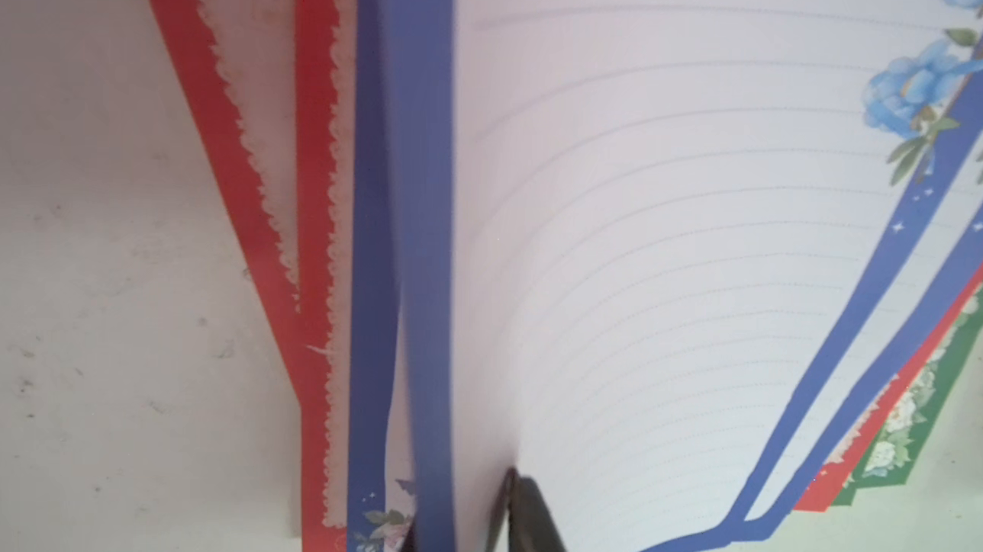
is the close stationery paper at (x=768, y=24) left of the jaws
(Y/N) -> N
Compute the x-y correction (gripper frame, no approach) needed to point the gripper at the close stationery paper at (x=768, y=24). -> 5.9 cm right, then 7.4 cm up
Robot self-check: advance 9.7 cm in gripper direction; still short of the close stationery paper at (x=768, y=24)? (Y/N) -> N
